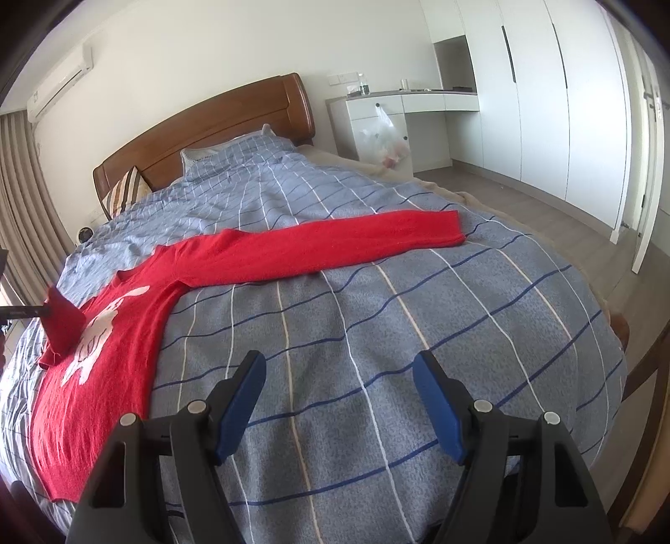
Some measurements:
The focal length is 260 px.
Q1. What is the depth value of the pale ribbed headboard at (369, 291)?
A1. The camera can't see the pale ribbed headboard from here.

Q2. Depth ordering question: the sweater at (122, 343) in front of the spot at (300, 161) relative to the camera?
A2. Yes.

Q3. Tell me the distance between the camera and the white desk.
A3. 136 cm.

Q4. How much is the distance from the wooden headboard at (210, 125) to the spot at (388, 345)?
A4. 190 cm.

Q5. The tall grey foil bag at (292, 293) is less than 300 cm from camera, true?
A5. I don't see any tall grey foil bag in this image.

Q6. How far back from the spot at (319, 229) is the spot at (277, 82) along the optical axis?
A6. 105 cm.

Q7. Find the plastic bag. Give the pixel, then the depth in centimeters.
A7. (385, 142), 145 cm

